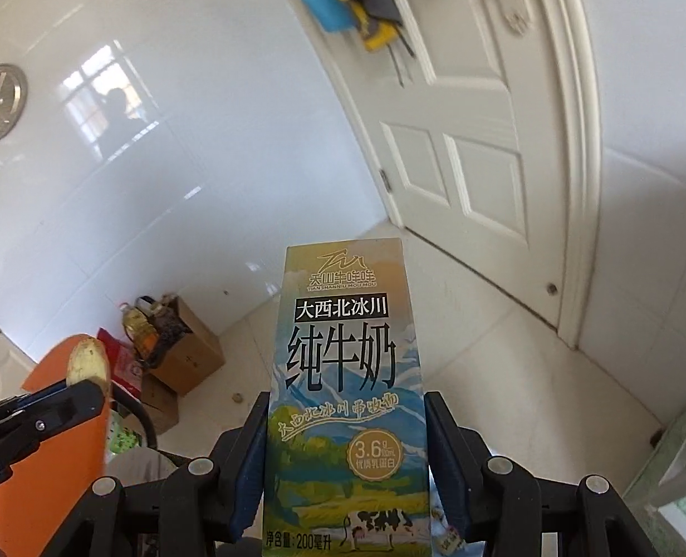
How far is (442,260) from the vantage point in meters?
1.280

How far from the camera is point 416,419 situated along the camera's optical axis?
9.3 centimetres

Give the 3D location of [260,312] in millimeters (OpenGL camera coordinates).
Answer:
(-361, -148, -1472)

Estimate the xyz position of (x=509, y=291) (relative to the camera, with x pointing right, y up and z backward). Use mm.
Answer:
(546, -33, -1030)

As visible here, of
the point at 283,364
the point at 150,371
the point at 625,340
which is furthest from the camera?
the point at 150,371

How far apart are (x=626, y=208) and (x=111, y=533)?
2.329 feet

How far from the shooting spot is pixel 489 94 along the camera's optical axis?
607 mm

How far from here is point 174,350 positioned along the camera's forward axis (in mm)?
1159

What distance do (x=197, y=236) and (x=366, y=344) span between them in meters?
1.281

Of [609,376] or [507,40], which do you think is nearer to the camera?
[507,40]

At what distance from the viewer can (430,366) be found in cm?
97.6

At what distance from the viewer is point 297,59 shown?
1.087 meters

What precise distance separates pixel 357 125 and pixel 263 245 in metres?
0.618

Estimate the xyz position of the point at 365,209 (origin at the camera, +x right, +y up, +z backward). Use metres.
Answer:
(0.102, 0.316, -1.541)

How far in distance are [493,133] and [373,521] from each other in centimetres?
80.0

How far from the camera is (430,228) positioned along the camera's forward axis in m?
1.295

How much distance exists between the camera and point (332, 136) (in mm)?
1304

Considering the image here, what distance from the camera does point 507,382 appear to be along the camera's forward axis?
33.10 inches

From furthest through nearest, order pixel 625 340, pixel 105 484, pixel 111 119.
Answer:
pixel 111 119 → pixel 625 340 → pixel 105 484

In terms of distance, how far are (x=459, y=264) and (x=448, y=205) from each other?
26.2cm

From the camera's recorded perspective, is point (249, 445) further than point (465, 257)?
No

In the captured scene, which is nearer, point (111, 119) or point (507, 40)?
point (507, 40)

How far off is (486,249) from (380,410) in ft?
3.386
